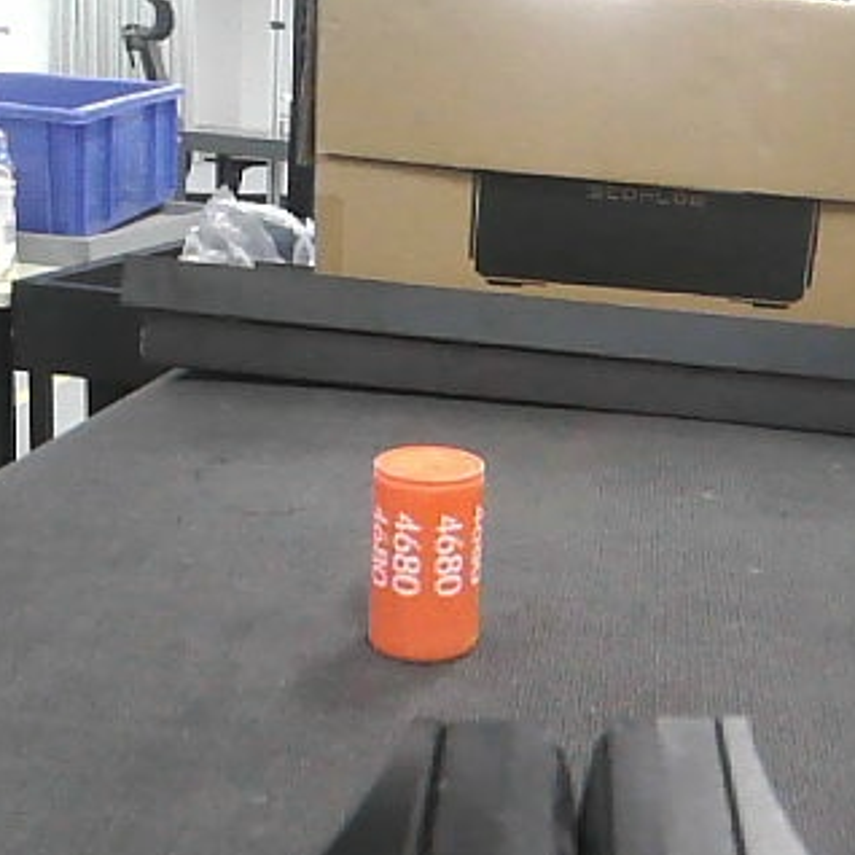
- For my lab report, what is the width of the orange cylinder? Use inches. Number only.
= 1.7
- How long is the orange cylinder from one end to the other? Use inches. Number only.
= 3.4
